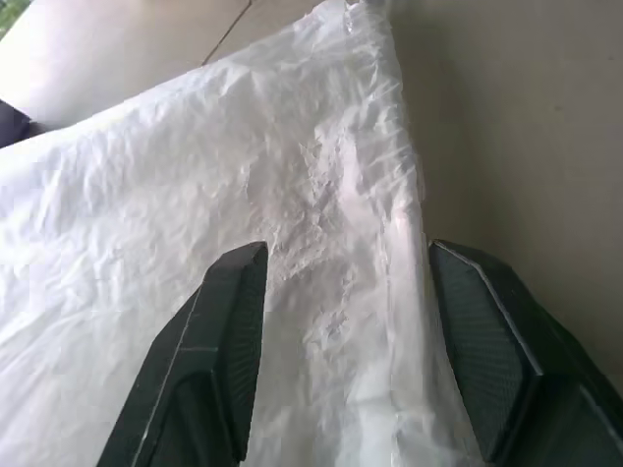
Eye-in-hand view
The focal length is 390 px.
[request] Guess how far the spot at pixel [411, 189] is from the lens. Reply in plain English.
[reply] Its depth is about 11.0 centimeters.
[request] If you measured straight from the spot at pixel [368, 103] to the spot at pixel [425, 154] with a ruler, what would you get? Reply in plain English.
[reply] That's roughly 3.3 centimeters.
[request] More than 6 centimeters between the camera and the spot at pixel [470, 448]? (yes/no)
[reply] yes
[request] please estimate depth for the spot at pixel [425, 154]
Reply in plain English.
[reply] Its depth is about 11.4 centimeters.
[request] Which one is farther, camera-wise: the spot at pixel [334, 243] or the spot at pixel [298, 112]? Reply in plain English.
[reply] The spot at pixel [298, 112] is the more distant one.
